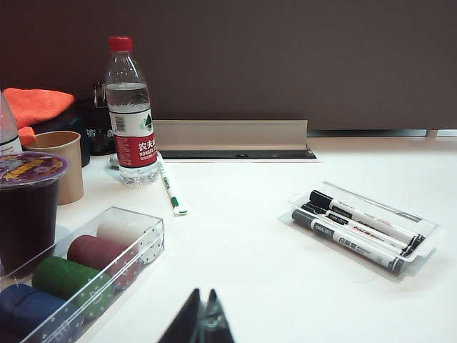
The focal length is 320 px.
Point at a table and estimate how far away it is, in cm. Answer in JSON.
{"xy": [249, 243], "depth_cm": 39.6}
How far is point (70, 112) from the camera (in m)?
0.607
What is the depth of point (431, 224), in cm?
38.4
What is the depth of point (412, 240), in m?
0.372
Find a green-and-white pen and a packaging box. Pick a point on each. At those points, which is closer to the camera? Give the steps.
Green-and-white pen: pixel (170, 191), depth ≈ 50.7 cm
Packaging box: pixel (427, 229), depth ≈ 38.1 cm
Compare the depths: 38.1 < 50.7
Answer: packaging box
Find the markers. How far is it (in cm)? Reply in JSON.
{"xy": [357, 229], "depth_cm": 39.7}
